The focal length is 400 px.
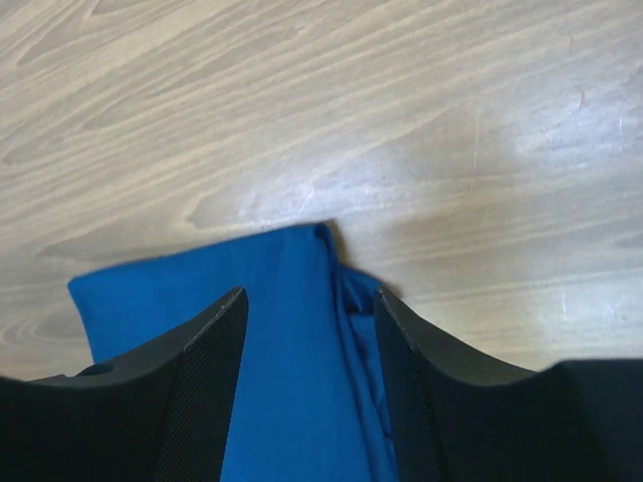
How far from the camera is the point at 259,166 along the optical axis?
27.1 centimetres

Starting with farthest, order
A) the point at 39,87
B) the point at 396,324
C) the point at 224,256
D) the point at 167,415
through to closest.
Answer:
the point at 39,87 > the point at 224,256 > the point at 396,324 > the point at 167,415

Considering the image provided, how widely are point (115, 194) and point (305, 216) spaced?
17.4cm

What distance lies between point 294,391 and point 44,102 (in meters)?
0.319

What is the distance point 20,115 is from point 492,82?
1.277 ft

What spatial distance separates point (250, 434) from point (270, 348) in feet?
0.245

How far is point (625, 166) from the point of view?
0.196 metres

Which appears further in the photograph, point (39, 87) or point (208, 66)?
point (39, 87)

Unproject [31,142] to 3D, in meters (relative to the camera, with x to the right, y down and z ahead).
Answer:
(-0.263, -0.091, 0.351)

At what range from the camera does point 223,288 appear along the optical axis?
28.4 cm

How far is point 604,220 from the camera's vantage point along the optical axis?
204mm

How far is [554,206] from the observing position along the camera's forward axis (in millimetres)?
211

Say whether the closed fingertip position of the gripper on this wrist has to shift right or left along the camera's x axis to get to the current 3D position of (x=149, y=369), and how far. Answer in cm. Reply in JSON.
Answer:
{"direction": "left", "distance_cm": 2.7}

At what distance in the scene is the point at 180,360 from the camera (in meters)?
0.083

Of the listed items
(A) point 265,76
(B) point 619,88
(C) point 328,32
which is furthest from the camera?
(A) point 265,76

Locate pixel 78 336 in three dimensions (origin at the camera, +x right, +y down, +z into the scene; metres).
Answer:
(-0.238, 0.091, 0.379)

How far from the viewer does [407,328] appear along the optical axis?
10.0cm

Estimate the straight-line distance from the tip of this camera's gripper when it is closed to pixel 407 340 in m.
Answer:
0.063

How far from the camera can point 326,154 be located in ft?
0.828

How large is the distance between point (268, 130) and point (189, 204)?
0.288 feet

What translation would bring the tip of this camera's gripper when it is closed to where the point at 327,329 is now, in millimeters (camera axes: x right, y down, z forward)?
(8, 35, 100)

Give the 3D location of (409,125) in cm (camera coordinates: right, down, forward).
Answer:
(5.0, -6.9, 23.0)

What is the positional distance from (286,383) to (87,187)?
237 millimetres

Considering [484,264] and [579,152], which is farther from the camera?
[484,264]

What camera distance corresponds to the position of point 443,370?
7.2cm

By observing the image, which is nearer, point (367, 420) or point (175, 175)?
point (367, 420)

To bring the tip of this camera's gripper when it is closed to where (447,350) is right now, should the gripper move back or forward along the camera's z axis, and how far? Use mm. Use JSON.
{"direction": "back", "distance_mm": 64}
